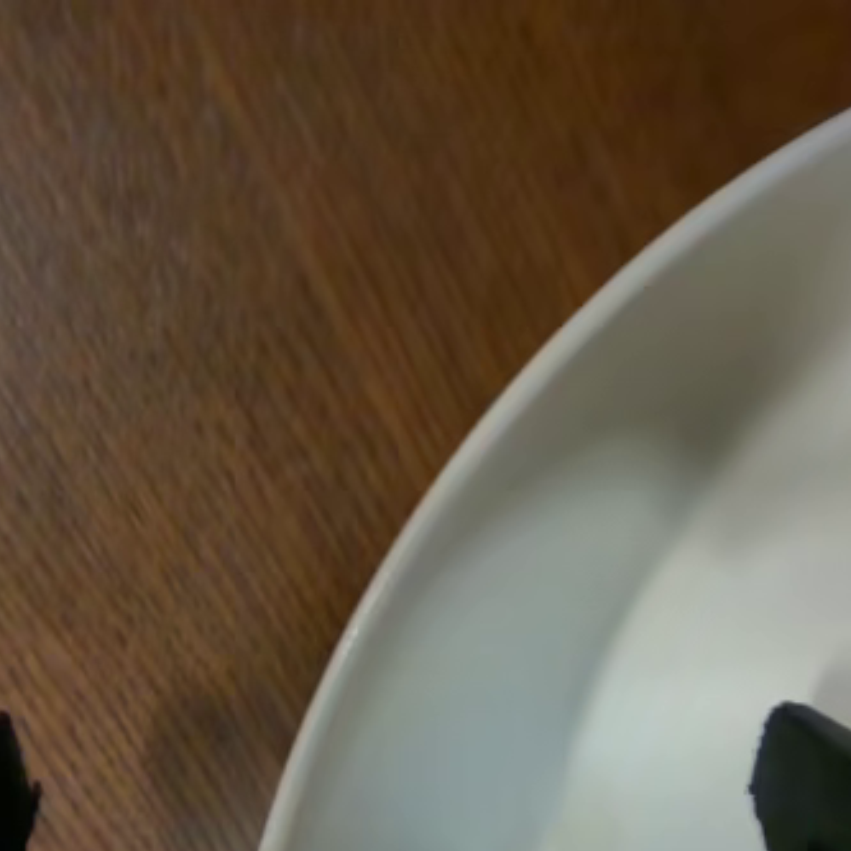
Figure out the three-component gripper-frame offset to the white bowl located at (826, 486).
=> Right 6.5 cm / up 1.4 cm / forward 4.0 cm.
